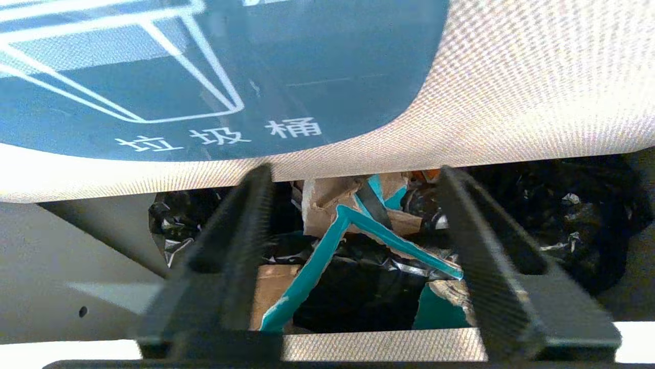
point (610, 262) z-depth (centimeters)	23
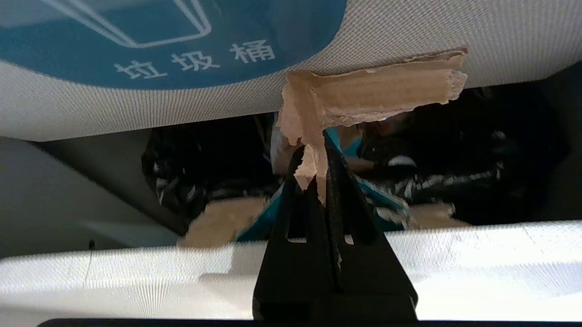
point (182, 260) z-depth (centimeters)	14
